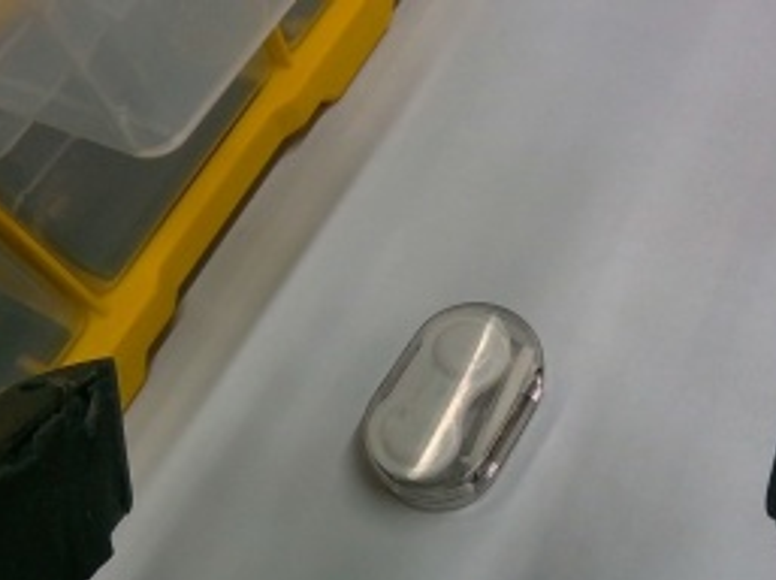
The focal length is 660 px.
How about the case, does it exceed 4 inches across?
no

